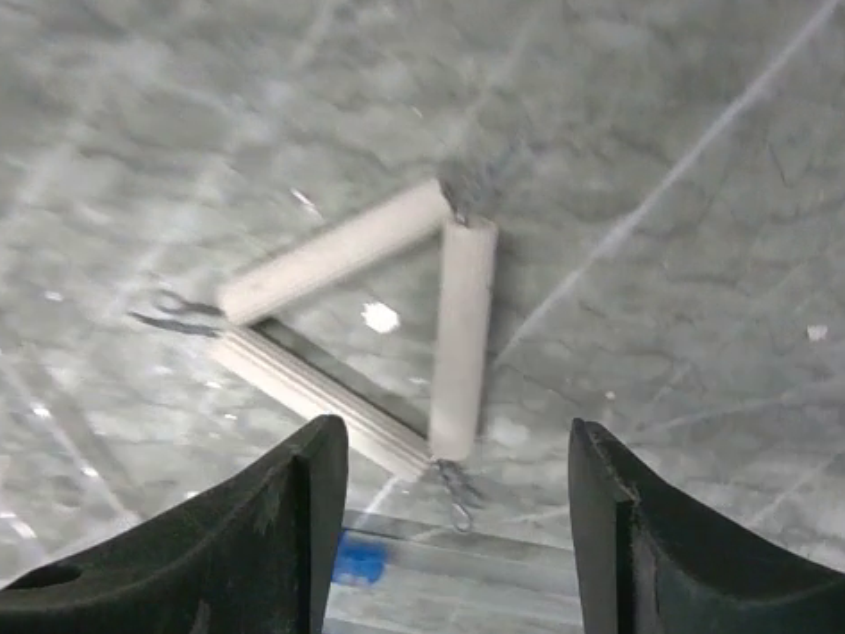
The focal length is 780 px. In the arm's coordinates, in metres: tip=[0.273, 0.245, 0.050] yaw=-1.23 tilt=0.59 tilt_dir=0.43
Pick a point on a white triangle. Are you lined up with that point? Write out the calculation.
White triangle: at (463, 329)
Where the gripper would land: (471, 387)
Offset right in the image ~ -0.001 m
Offset up in the image ~ 0.014 m
Image right, in the arm's axes = (cos(yaw), sin(yaw)) = (cos(-1.23), sin(-1.23)) = (0.334, -0.942)
Image up, in the arm's axes = (-sin(yaw), cos(yaw)) = (0.942, 0.334)
Move = offset right * image right + offset up * image up = -0.001 * (0.334, -0.942) + 0.014 * (0.942, 0.334) = (0.013, 0.006) m
New position = tip + move = (0.273, 0.245) + (0.013, 0.006) = (0.286, 0.251) m
Distance to move = sqrt(0.013**2 + 0.006**2) = 0.014 m
Lined up (within 0.02 m)? 0.014 < 0.02, so yes
